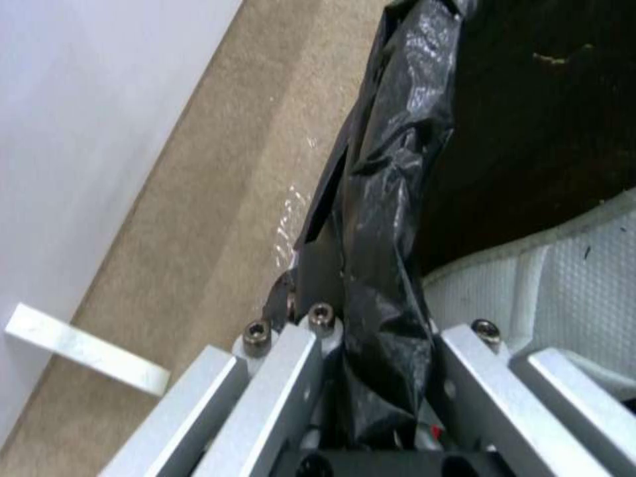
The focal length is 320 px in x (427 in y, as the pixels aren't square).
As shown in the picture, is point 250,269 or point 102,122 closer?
point 102,122

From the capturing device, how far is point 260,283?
0.473 metres

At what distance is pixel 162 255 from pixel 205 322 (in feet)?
0.328

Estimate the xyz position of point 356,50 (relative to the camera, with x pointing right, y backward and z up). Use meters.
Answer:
(0.079, -0.642, 0.277)

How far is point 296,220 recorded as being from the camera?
0.511 meters

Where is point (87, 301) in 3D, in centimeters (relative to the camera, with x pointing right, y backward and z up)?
(-30.8, -43.7, -6.5)

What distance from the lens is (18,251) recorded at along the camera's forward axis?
0.315 meters

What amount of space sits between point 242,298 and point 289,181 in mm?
161

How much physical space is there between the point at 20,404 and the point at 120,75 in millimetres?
302

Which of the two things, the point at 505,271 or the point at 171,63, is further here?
the point at 171,63

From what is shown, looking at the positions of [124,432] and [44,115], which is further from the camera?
[124,432]

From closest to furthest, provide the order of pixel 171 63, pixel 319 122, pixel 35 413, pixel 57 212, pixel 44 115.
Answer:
pixel 44 115 → pixel 57 212 → pixel 35 413 → pixel 171 63 → pixel 319 122

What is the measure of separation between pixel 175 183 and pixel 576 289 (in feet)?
1.626

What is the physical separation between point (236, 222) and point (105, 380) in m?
0.228

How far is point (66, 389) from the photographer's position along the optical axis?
403 mm

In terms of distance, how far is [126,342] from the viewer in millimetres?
428

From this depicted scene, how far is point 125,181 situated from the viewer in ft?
1.443

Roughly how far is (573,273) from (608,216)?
1.22 inches

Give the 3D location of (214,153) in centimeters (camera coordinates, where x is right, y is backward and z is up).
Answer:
(-16.6, -53.2, 10.3)

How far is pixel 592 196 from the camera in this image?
0.197m

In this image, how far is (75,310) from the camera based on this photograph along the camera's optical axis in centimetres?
40.9

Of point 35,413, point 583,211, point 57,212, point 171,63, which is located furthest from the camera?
point 171,63

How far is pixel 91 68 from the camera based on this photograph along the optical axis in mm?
342
